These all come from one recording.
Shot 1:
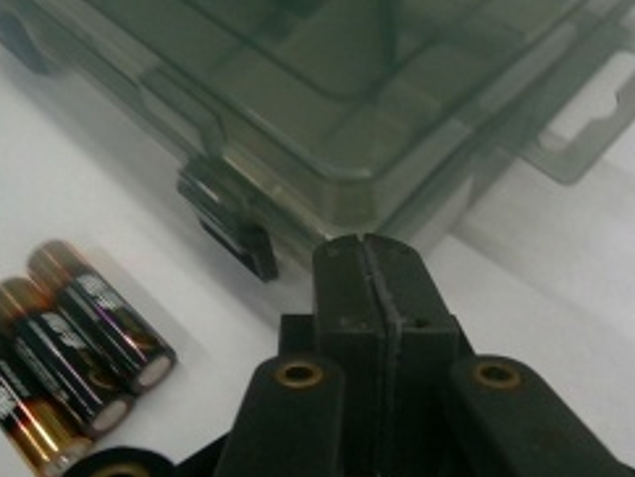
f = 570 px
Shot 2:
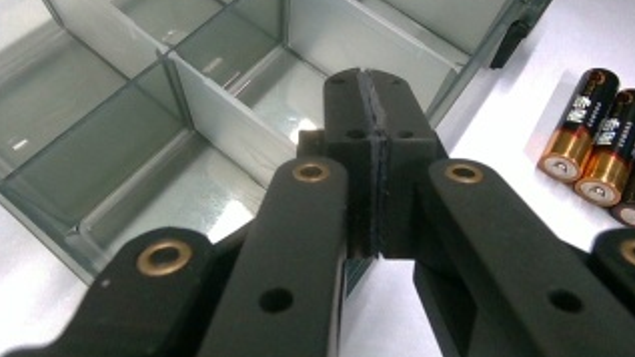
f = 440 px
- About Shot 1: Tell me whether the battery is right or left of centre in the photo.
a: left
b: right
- a
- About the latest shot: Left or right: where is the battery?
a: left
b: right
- b
